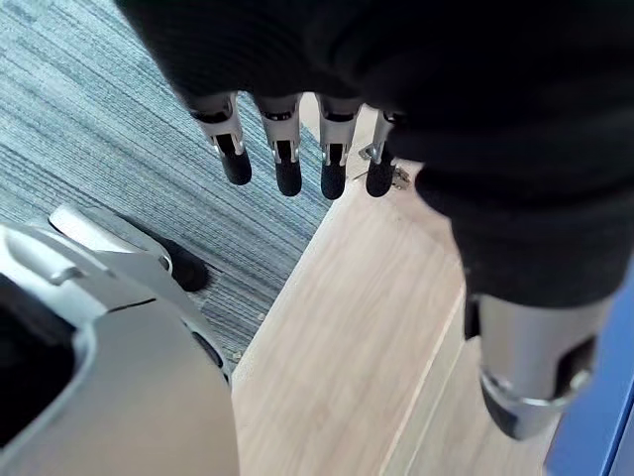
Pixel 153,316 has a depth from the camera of 13.5 cm.
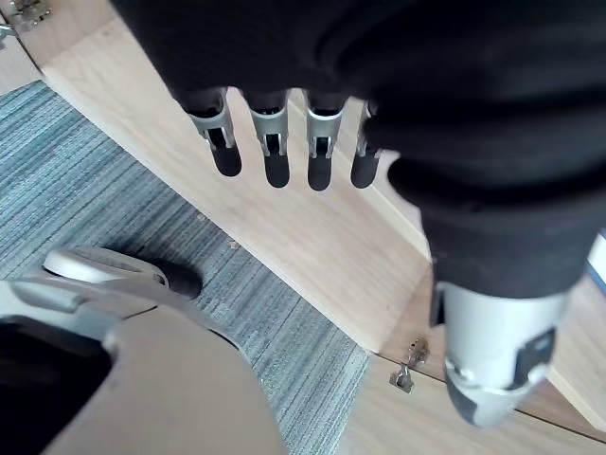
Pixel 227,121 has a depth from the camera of 12.3 cm.
